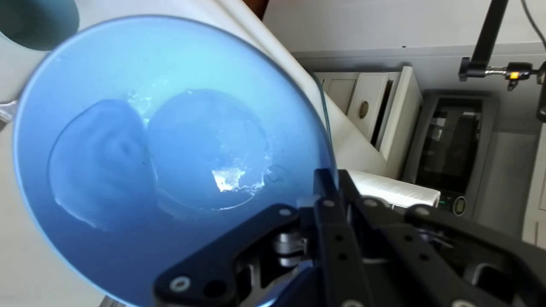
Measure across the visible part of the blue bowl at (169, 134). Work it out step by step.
Actual size ≈ 15.6 cm
Edges: (36, 223), (271, 60)
Size in the image = √((271 − 36)² + (223 − 60)²) = 286 px
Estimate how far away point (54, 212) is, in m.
0.181
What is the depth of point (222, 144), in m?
0.206
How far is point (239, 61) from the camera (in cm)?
16.7
